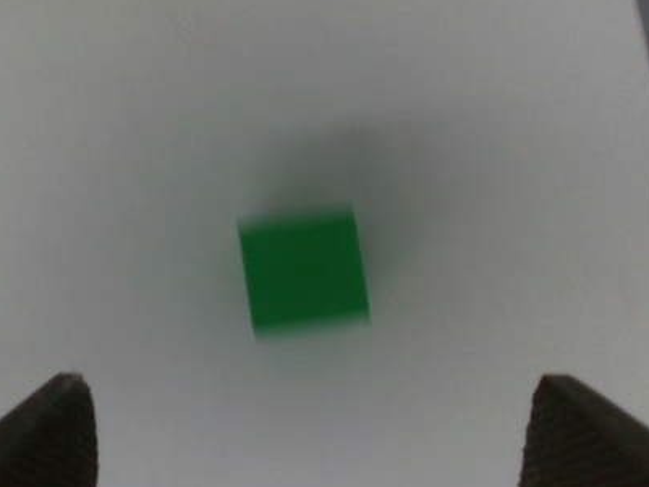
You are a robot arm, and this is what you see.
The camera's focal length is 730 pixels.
Between the green cube at pixel (303,272) and point (602,133), the one that lies farther from the camera is point (602,133).
The camera sees point (390,319) at a depth of 34.7 cm.
The camera sees point (555,182) at a depth of 35.8 cm.
The estimated depth of point (169,169) from the camera is 34.6 cm.
The camera sees point (204,97) at a depth of 35.0 cm.
distance from point (555,182) to the green cube at pixel (303,272) is roughly 13.8 cm
The distance between the lens and point (212,358) is 34.1 cm.
